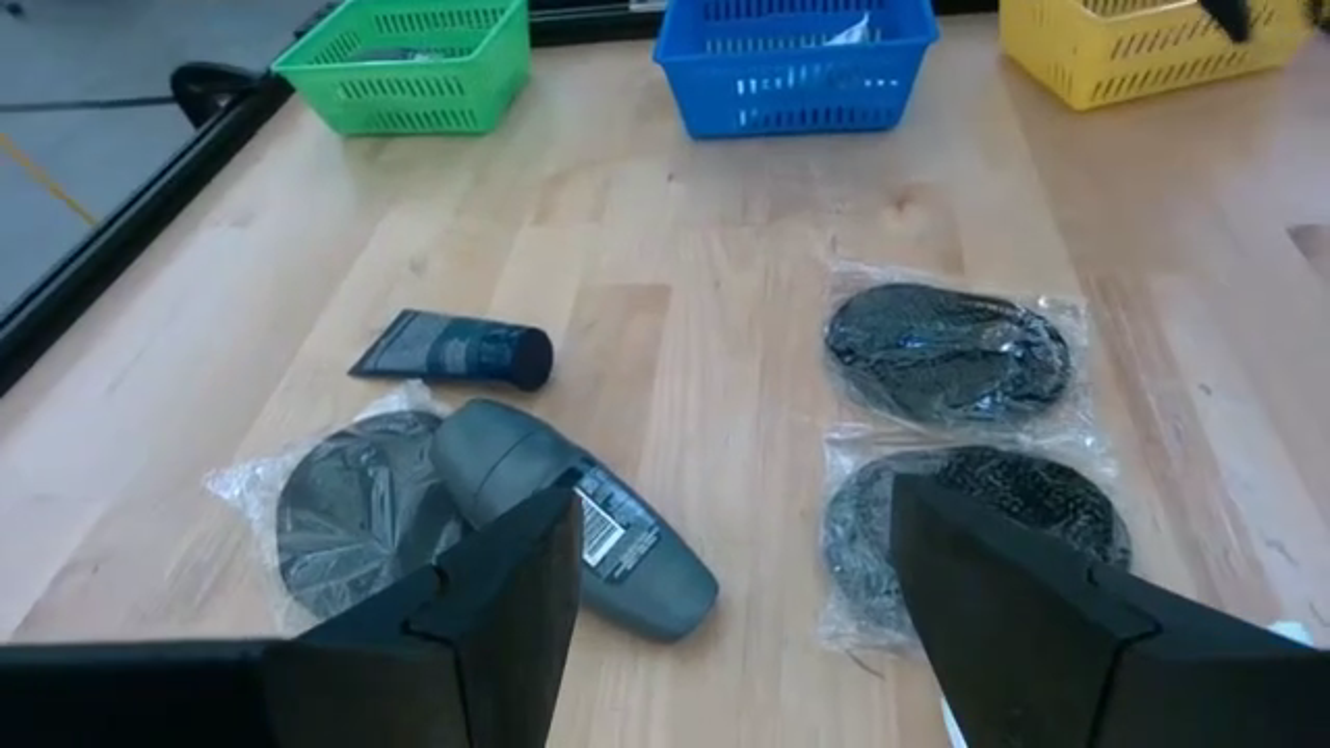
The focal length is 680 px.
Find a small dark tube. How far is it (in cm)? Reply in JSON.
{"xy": [454, 350], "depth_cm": 29.2}
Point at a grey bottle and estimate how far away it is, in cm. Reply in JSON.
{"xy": [653, 584], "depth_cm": 21.0}
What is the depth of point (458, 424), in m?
0.239
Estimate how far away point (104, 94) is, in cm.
276.2
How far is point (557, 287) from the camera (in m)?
0.342
